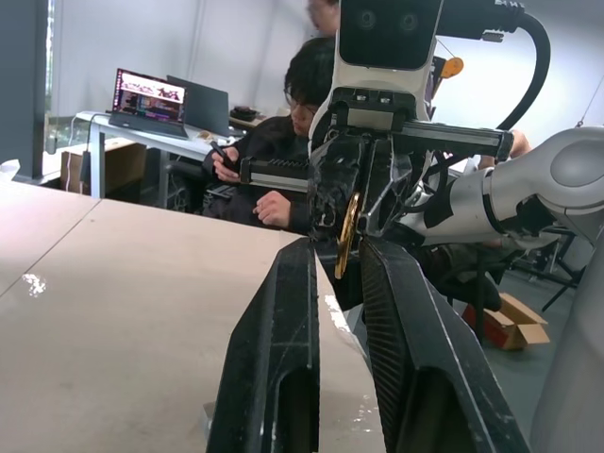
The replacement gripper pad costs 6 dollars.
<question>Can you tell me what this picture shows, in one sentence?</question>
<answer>A robot's dark gripper fingers reach over a pale table towards another robotic arm with a thin gold-coloured object at its gripper, while a dark-haired person sits behind it in a workspace.</answer>
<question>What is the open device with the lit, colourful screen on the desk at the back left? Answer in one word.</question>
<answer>Laptop</answer>
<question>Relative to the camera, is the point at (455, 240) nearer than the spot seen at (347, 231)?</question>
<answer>no</answer>
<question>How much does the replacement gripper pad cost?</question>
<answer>The replacement gripper pad costs 6 dollars.</answer>
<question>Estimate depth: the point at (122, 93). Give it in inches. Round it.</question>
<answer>53 inches</answer>
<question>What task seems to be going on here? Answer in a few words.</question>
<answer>Robot grippers handling a gold-coloured ring-like object</answer>
